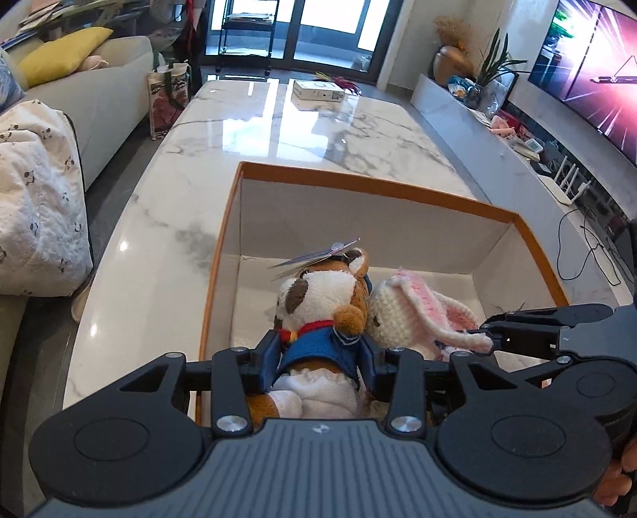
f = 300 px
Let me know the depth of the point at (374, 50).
2.193m
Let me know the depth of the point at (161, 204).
0.340m
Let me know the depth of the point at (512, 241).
0.286m
